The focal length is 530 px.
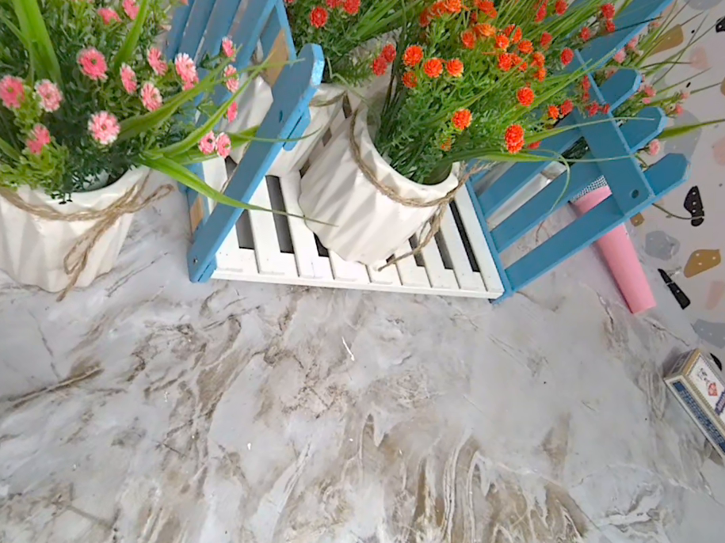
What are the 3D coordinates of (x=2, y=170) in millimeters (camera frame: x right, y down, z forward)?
(-131, -35, 176)

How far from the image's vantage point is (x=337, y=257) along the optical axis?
402mm

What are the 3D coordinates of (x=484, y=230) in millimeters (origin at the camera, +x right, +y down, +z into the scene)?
(104, -32, 520)

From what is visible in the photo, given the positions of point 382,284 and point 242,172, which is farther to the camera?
point 382,284

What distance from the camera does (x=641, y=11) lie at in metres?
0.44

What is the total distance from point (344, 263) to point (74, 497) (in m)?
0.23

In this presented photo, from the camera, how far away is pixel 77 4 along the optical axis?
0.659ft

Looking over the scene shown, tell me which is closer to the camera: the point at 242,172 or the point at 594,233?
the point at 242,172

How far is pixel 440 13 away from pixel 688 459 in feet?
1.56

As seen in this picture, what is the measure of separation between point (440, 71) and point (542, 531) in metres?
0.32

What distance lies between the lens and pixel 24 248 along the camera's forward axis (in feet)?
0.82

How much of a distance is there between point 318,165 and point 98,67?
0.21m

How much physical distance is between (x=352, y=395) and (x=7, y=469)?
0.22m

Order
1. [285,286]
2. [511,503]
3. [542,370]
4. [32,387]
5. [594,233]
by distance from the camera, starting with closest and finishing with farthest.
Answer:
[32,387] → [285,286] → [511,503] → [594,233] → [542,370]

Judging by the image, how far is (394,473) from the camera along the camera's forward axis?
364mm

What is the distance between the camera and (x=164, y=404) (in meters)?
0.29

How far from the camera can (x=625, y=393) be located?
1.842 ft

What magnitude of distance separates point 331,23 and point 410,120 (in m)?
0.07

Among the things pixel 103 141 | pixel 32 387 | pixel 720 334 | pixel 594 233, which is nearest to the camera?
pixel 103 141

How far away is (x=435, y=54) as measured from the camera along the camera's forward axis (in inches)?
12.59

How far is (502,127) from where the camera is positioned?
0.33 meters

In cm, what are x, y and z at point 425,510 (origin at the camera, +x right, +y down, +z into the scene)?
(3.9, 15.1, 36.3)

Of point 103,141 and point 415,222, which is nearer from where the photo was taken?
point 103,141
